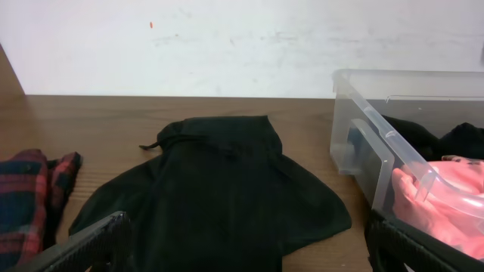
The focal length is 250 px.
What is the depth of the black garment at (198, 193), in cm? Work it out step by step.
Actual size ~ 29.9 cm
Edge pixels: (94, 193), (334, 193)
Size in pixels = 334 - 94 = 240 px
Depth = focal length * actual size / size in pixels = 250 * 29.9 / 240 = 31.1 cm
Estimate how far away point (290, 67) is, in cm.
55.7
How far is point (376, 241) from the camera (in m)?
0.08
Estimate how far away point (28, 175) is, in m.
0.28
